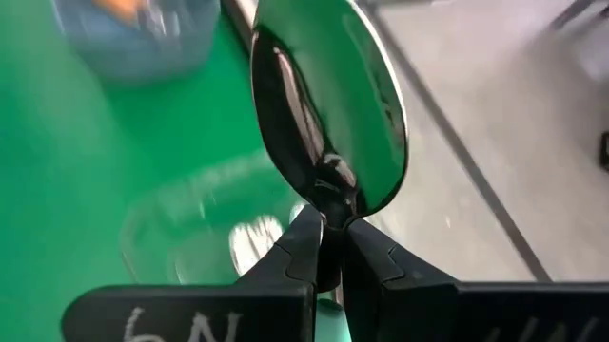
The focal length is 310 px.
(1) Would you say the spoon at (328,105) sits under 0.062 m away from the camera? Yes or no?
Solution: no
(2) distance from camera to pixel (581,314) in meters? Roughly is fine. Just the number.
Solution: 0.03
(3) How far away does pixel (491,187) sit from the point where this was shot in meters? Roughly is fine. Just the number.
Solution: 1.46
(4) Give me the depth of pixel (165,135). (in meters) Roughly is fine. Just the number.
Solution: 0.32
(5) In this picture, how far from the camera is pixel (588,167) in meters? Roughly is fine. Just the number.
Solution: 1.65
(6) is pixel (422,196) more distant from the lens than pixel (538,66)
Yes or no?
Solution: no
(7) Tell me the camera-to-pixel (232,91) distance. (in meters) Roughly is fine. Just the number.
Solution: 0.36
